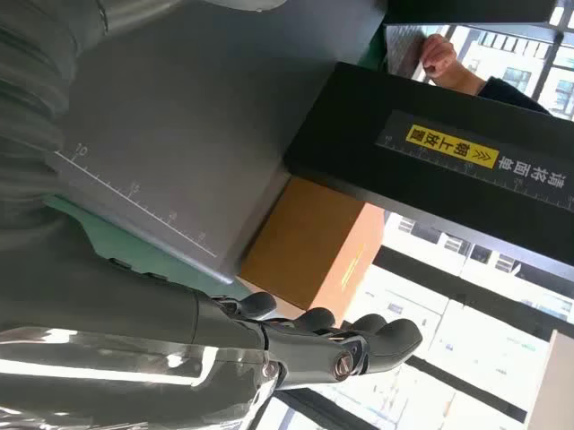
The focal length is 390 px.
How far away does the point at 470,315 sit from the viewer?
211.3 cm

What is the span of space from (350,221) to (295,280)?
90 mm

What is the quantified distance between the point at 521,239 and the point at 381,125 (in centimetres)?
17.0

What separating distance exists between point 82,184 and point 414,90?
0.32m

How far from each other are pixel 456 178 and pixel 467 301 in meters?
2.07

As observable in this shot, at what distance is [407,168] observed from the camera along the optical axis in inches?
14.34

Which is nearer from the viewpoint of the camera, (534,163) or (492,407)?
(534,163)

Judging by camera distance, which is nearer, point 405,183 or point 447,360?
point 405,183

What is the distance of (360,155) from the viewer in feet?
1.26

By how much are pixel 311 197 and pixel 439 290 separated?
6.651ft

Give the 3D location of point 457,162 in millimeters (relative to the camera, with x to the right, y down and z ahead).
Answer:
(161, -50, 352)

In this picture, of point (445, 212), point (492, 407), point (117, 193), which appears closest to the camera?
point (117, 193)

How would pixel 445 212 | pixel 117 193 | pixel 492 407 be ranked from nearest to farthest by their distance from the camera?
pixel 117 193
pixel 445 212
pixel 492 407

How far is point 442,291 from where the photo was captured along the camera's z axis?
2200 mm

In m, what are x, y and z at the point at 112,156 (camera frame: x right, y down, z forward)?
(-0.102, -0.034, 0.236)

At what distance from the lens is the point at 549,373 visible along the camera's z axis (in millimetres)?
1716

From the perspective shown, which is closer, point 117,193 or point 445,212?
point 117,193

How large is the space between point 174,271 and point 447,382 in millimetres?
2049

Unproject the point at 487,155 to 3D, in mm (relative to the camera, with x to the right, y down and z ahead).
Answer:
(187, -56, 346)

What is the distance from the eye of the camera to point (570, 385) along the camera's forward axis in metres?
1.67

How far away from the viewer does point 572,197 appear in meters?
0.31

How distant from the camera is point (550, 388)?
168.1 centimetres

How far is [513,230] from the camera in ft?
1.05
